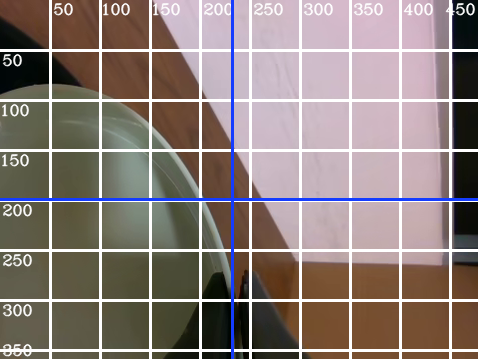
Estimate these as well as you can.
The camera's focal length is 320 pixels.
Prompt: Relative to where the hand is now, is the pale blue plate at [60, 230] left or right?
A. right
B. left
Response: B.

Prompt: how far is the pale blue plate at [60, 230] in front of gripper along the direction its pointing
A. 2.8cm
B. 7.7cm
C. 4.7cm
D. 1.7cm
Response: C.

